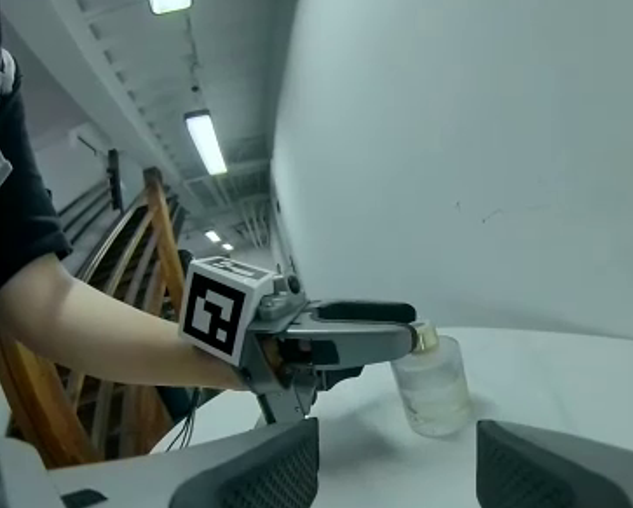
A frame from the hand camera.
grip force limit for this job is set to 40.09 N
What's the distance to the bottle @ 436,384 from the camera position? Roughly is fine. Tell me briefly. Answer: Roughly 20 cm from the viewpoint.
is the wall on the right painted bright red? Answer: no, it's pale
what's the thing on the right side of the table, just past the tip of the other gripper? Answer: it's a small clear bottle with a gold-coloured cap.
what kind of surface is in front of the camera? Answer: a smooth white tabletop
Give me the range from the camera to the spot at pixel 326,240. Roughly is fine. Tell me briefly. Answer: Close to 155 cm.
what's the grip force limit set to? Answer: the grip force limit is 40.09 N.
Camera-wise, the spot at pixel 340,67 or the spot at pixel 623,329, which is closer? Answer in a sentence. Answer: The spot at pixel 623,329 sits closer.
